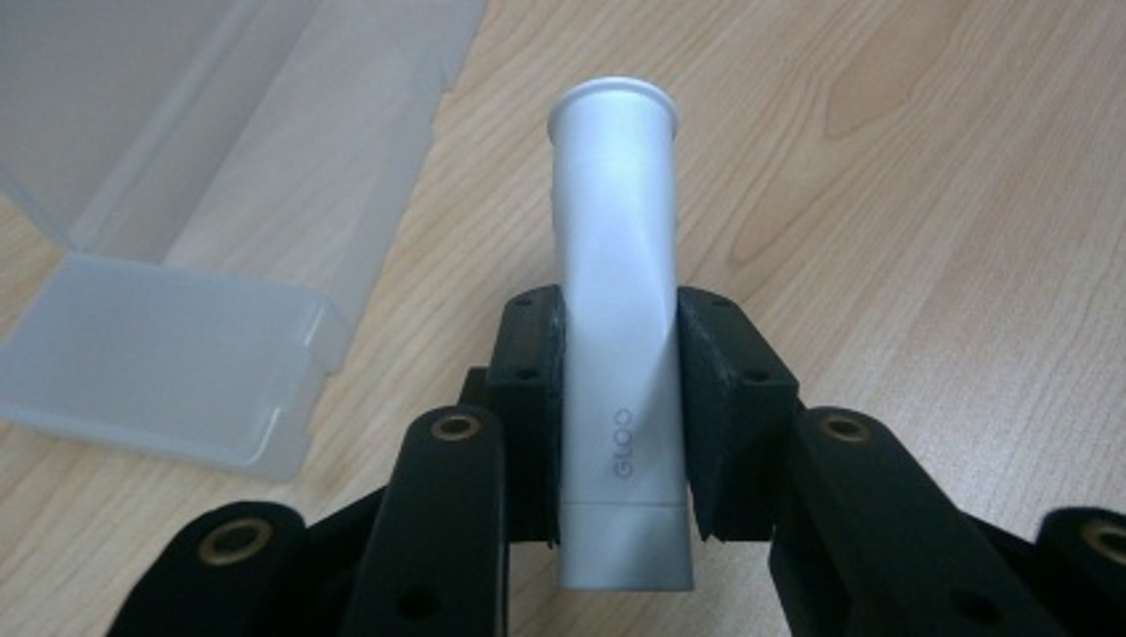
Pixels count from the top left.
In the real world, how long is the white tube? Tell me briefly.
Probably 89 millimeters.
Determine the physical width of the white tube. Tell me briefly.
That'd be about 18 millimeters.
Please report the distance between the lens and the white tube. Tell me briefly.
Roughly 86 millimeters from the viewpoint.
